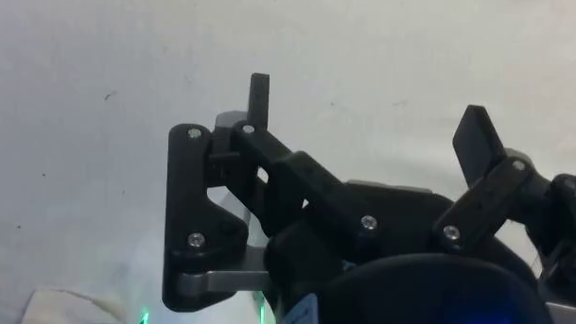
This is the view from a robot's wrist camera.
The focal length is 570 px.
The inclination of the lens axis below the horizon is 53°.
